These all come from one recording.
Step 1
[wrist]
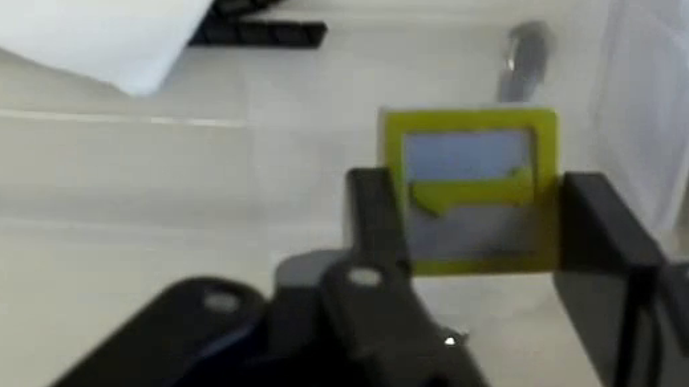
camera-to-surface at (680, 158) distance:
27.3 cm
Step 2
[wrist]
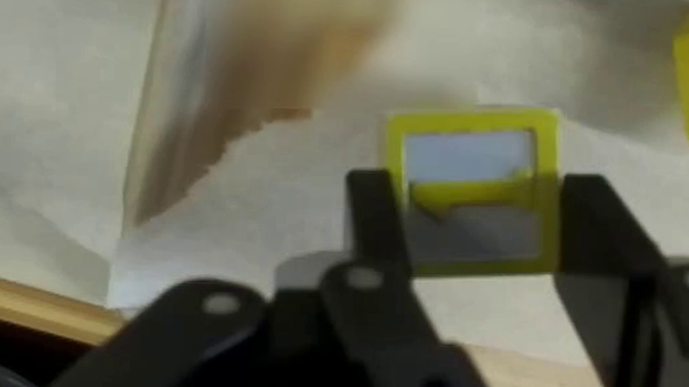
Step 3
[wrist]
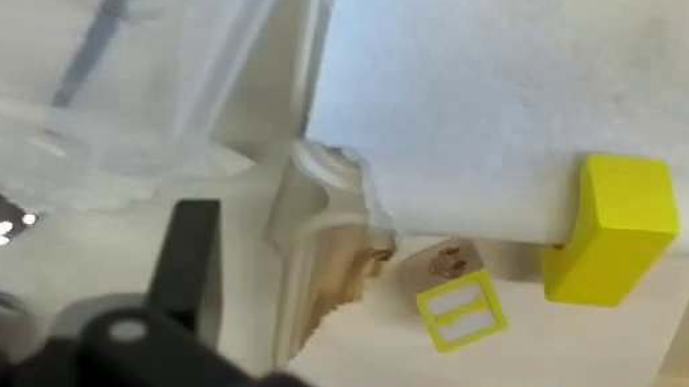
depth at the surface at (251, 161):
37.9 cm
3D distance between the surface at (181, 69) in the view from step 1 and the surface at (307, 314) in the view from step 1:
26.3 cm
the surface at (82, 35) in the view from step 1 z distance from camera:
33.5 cm
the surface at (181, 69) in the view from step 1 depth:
37.5 cm
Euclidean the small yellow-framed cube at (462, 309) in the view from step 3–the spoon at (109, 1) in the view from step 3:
19.8 cm
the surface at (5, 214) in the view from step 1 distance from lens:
41.6 cm
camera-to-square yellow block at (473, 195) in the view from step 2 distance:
17.3 cm
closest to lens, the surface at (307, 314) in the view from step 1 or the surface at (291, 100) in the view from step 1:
the surface at (307, 314) in the view from step 1
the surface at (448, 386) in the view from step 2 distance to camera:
9.9 cm
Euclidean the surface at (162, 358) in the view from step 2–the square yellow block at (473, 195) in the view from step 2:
8.0 cm
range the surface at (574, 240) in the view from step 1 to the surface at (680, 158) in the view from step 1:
12.7 cm
